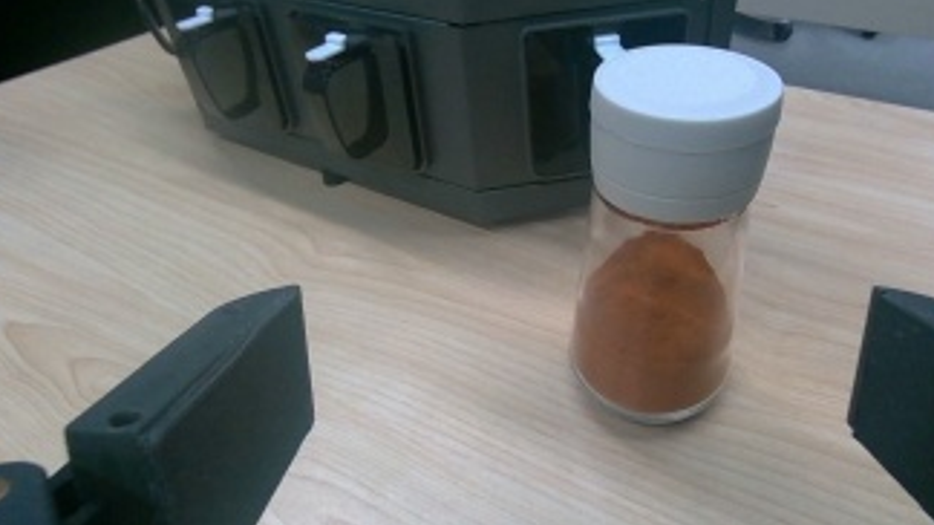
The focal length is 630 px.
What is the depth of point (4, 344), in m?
0.34
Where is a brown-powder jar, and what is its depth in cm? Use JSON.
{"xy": [687, 99], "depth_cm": 20.6}
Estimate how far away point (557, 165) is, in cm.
38.1
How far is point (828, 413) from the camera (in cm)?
28.5
